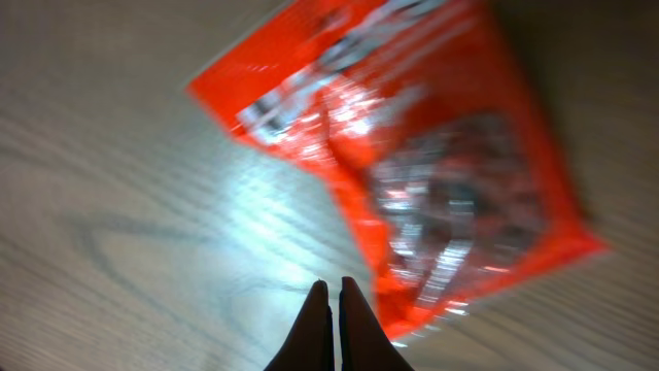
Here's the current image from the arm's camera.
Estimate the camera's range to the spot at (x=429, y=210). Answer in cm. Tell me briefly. I'd say 15.3 cm.
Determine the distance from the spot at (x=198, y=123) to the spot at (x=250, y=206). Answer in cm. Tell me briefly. My estimate is 5.2 cm.
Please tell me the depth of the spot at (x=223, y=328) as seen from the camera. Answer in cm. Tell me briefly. Looks like 21.7 cm.
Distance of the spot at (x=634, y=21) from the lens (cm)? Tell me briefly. Around 13.5 cm.
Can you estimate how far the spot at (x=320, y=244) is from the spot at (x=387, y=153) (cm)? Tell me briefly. It's about 6.8 cm.
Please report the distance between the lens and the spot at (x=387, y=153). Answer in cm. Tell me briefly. I'd estimate 14.9 cm.
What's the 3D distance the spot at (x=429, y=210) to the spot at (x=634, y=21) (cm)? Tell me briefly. They're about 11.2 cm apart.
